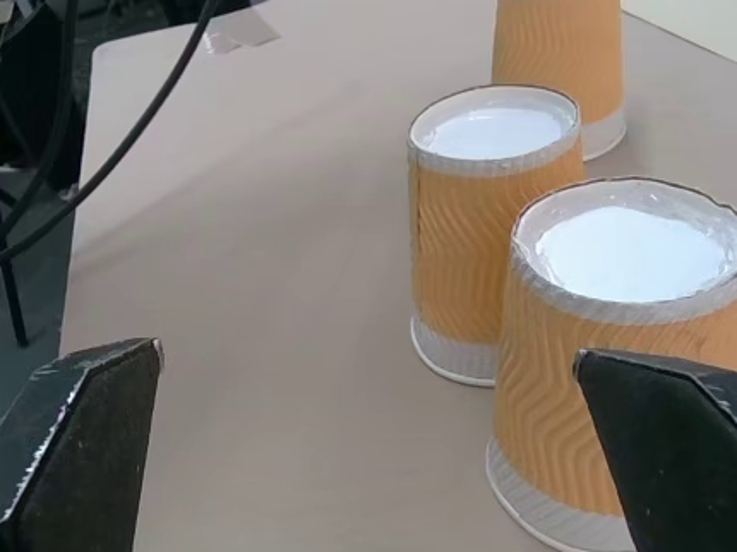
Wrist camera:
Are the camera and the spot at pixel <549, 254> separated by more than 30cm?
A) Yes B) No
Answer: B
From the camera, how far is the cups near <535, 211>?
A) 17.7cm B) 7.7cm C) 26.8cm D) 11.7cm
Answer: A
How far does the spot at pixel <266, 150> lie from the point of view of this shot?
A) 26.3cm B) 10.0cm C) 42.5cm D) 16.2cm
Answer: C
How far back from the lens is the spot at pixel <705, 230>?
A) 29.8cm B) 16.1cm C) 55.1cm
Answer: B
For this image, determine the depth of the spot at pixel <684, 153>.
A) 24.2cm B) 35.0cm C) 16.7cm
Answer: B
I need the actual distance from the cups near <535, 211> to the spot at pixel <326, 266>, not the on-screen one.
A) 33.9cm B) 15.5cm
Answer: B
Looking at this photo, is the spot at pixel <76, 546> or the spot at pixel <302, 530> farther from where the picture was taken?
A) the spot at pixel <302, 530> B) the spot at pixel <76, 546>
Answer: A
